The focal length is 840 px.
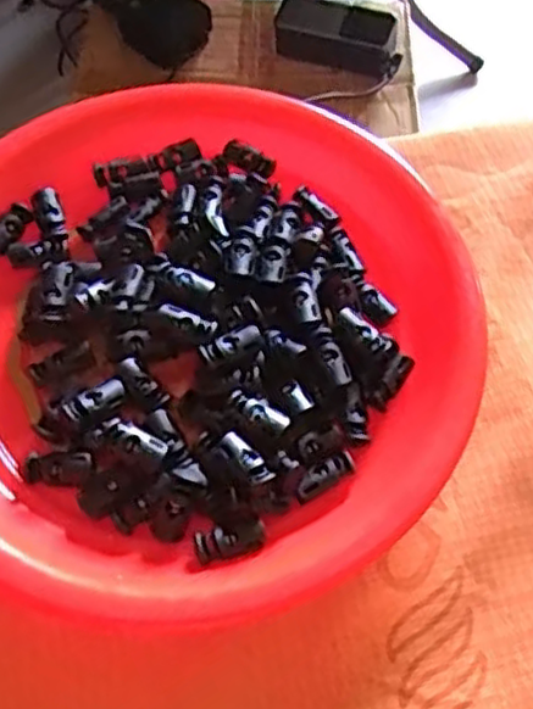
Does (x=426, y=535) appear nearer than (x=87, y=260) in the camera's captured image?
Yes

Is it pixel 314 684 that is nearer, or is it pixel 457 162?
pixel 314 684

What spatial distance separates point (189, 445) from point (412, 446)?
0.095 m

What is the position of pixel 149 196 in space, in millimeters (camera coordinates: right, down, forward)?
(-58, -78, 413)

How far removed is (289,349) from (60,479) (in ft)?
0.356

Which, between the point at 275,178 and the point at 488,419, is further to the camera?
the point at 275,178

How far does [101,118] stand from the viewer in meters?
0.420

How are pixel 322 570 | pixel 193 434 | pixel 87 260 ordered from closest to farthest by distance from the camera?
pixel 322 570
pixel 193 434
pixel 87 260

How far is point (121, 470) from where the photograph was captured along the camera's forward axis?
0.354 m

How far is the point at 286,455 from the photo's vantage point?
1.139 feet

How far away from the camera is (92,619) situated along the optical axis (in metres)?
0.319

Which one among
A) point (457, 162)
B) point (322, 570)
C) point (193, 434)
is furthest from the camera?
point (457, 162)

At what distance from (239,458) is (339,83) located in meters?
0.668

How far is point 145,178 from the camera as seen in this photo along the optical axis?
42.0 cm

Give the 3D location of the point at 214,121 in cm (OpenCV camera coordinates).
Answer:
(-2.7, -12.1, 42.6)

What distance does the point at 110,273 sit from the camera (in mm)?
392

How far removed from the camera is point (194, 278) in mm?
382

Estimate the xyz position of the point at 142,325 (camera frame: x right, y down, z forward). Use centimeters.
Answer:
(-5.5, -1.3, 37.9)

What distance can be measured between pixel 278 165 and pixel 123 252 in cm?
9.3

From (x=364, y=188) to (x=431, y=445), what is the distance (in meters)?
0.136

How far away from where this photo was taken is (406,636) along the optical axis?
1.142 ft

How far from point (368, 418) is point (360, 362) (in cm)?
2.5

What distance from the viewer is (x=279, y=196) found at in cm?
42.0
